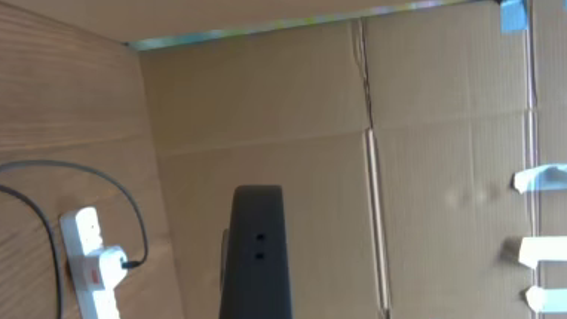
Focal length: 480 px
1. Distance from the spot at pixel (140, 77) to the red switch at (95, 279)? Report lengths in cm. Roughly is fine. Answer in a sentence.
In the real scene, the red switch at (95, 279) and the spot at pixel (140, 77) are separated by 50 centimetres, point to point.
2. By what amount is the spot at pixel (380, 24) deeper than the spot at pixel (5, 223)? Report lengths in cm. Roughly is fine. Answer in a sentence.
Relative to the spot at pixel (5, 223), the spot at pixel (380, 24) is further back by 45 centimetres.
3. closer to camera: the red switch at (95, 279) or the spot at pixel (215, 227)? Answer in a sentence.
In the depth comparison of the red switch at (95, 279) and the spot at pixel (215, 227), the closer one is the red switch at (95, 279).
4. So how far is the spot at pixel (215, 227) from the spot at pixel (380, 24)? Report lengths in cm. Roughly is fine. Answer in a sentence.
A string stretched from the spot at pixel (215, 227) to the spot at pixel (380, 24) would measure 52 centimetres.
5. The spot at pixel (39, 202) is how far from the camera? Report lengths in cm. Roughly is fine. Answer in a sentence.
The distance between the lens and the spot at pixel (39, 202) is 57 centimetres.
